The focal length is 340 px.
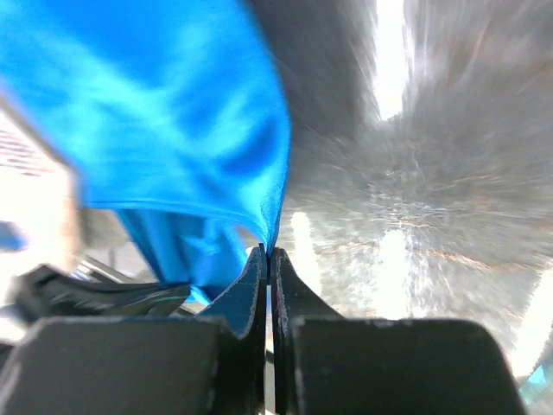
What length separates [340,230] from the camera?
0.593ft

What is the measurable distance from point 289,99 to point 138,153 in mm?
105

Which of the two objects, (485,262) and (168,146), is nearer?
(485,262)

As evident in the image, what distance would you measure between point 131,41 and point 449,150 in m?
0.150

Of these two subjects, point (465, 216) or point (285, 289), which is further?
point (465, 216)

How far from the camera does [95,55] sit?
175 millimetres

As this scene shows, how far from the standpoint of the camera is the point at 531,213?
122mm

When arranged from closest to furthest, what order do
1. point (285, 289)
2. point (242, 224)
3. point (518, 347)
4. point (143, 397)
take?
point (143, 397)
point (285, 289)
point (518, 347)
point (242, 224)

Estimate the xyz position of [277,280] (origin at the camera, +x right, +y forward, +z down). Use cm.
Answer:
(0.1, 10.6, 2.2)

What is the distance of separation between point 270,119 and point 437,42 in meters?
0.073

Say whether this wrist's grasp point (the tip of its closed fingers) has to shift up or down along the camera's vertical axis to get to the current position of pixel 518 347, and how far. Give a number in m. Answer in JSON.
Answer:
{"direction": "down", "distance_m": 0.045}

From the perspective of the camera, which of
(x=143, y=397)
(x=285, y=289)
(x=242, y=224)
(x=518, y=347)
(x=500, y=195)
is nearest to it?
(x=143, y=397)

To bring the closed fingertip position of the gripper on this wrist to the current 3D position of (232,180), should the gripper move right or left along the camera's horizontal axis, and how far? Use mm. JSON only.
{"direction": "left", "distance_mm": 21}

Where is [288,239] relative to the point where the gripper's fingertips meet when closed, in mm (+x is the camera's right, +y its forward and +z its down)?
(10, 61, -2)

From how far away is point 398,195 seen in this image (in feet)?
0.490

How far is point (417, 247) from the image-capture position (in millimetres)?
159

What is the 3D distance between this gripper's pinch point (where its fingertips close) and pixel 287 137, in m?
0.056

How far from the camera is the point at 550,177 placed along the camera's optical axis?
11.2 cm

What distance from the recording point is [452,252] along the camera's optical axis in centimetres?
14.9

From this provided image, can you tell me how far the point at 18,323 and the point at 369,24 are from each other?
0.869 ft

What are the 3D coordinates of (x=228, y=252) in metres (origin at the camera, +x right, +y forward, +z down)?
(-0.033, 0.244, 0.031)

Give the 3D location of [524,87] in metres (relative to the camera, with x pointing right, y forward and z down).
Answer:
(0.077, 0.104, -0.037)

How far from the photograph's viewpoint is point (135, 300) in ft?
0.857

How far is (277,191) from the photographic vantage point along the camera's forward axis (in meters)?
0.170

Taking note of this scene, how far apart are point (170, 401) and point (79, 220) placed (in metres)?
0.447

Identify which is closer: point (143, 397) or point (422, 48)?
point (143, 397)

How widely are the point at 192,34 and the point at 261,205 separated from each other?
8.6 cm
